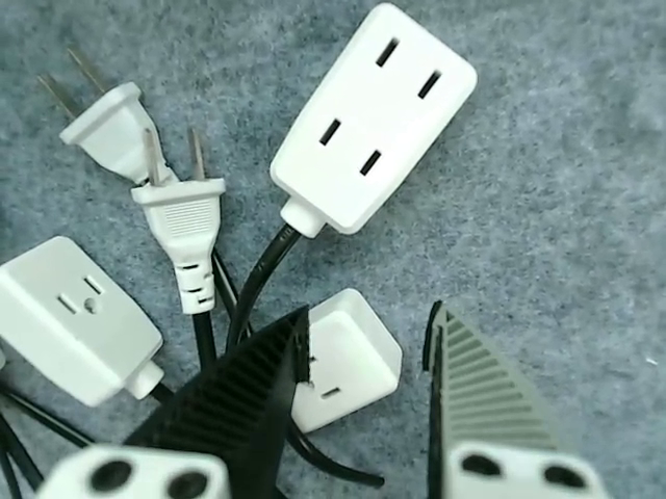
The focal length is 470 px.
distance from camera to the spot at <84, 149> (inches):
5.1
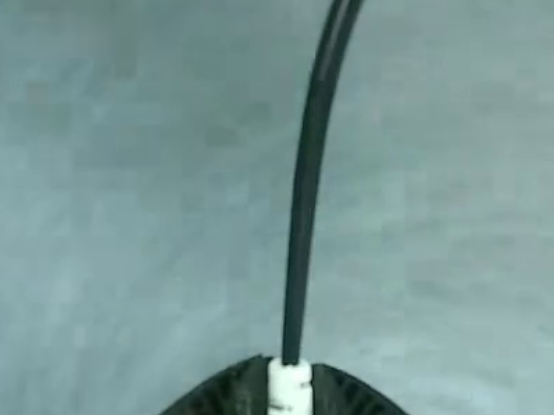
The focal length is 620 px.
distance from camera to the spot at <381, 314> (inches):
6.6
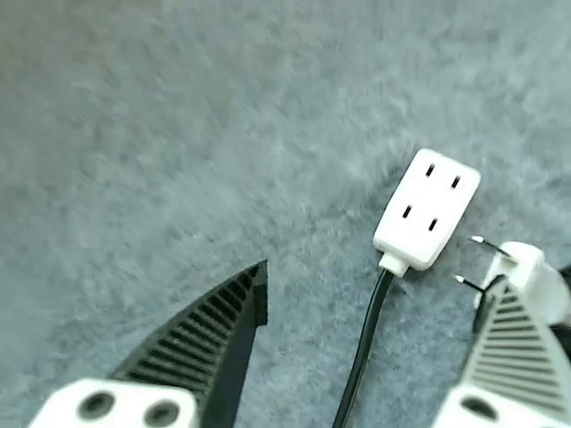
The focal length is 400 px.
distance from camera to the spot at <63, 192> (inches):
9.5
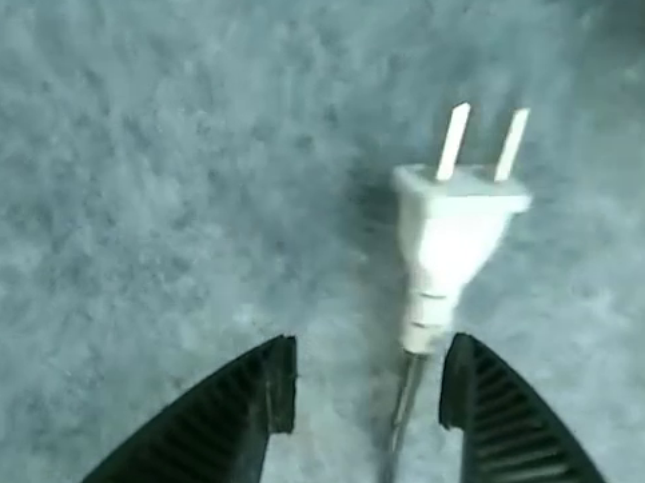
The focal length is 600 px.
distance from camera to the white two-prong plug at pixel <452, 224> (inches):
4.3
